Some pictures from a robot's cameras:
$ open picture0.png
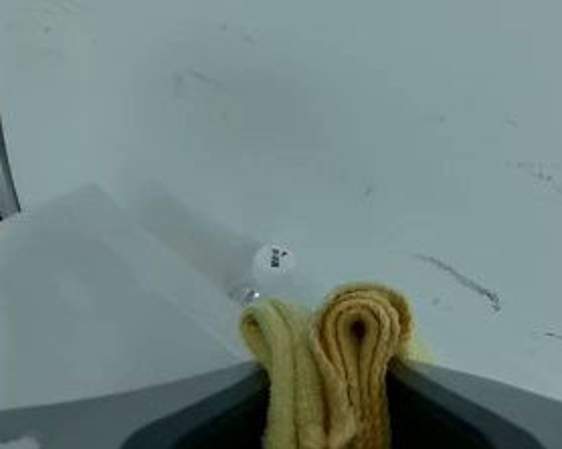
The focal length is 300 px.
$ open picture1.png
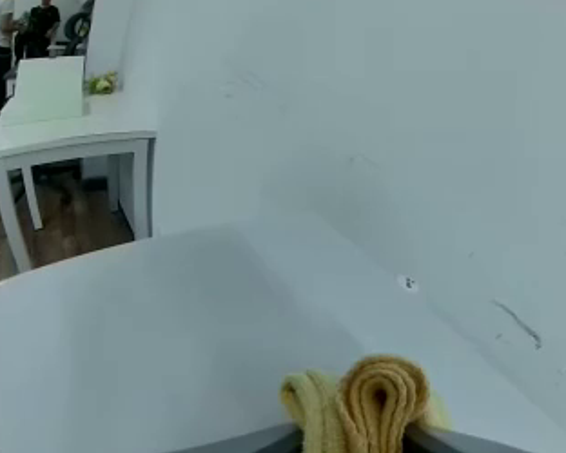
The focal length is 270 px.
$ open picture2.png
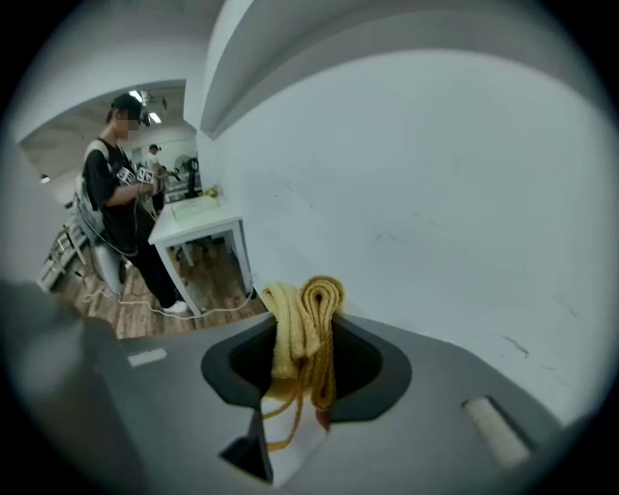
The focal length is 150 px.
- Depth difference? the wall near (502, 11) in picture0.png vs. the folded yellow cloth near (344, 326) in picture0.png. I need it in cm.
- About 2.7 cm
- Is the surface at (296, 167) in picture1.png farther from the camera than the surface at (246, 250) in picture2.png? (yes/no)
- No
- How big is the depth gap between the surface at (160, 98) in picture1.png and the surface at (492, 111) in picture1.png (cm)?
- About 76.3 cm
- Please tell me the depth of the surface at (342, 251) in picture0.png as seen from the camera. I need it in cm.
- About 25.7 cm
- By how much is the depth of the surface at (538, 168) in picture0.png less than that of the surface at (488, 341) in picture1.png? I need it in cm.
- 10.2 cm
